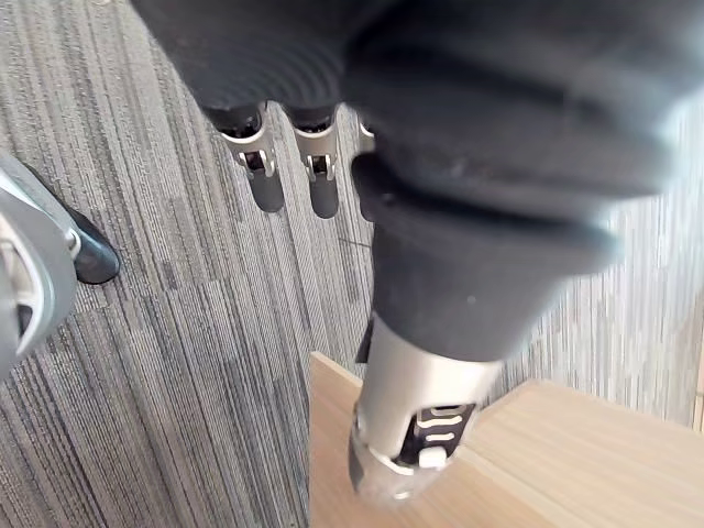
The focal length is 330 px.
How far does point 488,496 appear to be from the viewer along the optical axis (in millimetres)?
314

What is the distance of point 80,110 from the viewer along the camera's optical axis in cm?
47.5

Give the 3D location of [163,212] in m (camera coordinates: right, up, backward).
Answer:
(-0.323, 0.101, -0.543)

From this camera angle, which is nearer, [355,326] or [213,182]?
[213,182]

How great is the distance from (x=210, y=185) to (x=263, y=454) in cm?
52.9

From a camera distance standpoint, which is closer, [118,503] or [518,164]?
[518,164]

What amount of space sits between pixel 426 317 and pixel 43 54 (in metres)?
0.67

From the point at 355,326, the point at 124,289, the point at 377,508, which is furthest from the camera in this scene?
the point at 355,326

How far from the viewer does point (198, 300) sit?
0.58 metres

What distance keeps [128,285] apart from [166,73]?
339 millimetres

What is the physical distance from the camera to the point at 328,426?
1.944ft

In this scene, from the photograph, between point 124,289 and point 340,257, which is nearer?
point 124,289

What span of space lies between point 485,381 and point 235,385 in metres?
0.65

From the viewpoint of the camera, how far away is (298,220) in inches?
26.38

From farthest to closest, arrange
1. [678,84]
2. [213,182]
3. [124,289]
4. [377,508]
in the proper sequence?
1. [213,182]
2. [124,289]
3. [377,508]
4. [678,84]

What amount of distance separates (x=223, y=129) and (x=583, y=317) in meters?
1.58

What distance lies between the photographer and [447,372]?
6.9 cm

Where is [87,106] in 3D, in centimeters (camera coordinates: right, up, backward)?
(-39.6, 24.2, -47.9)

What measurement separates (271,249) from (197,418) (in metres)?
0.33

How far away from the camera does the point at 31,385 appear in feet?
1.55

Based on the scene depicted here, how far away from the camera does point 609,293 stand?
147.1cm

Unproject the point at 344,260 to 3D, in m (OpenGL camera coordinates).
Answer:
(-0.040, 0.033, -0.739)

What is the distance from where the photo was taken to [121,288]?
52.2 centimetres
